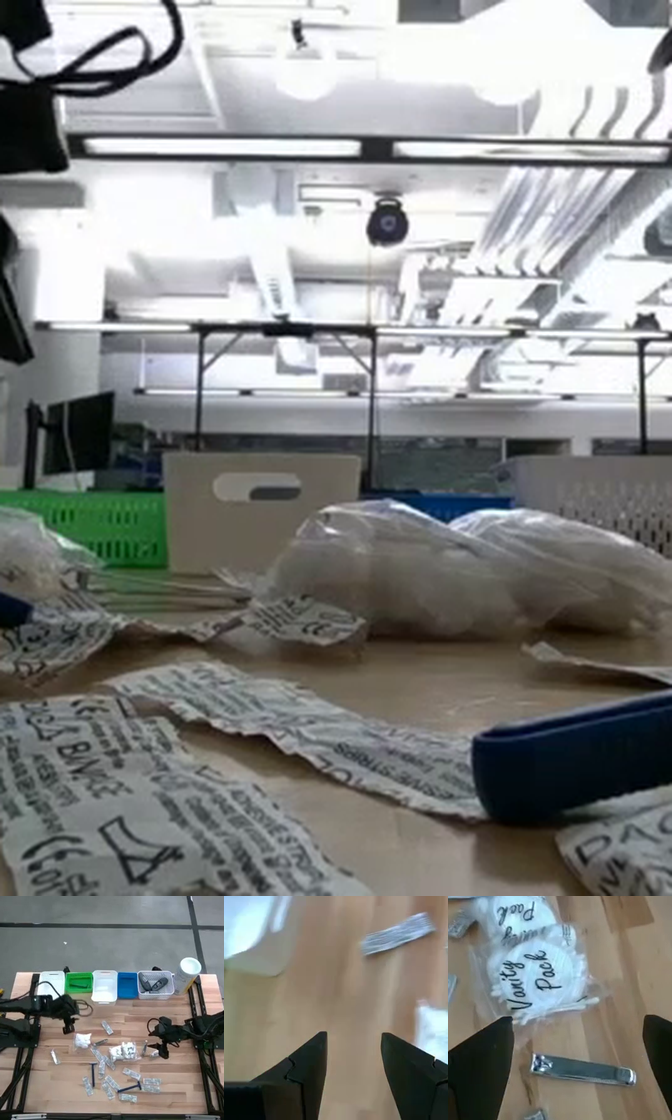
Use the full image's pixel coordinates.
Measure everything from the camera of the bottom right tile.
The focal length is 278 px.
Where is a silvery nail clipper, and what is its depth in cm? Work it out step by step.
Pixel: (583, 1070)
Edge pixels: (531, 1063), (635, 1079)
Size in pixels = √((635 − 531)² + (1079 − 1063)²) = 105 px
True size ≈ 7.8 cm
Depth = focal length × true size / size in pixels = 278 × 7.8 / 105 = 20.7 cm
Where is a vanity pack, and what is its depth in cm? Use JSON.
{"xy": [535, 978], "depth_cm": 21.6}
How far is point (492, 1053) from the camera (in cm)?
7.9
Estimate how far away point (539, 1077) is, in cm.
21.6
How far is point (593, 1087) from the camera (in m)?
0.207
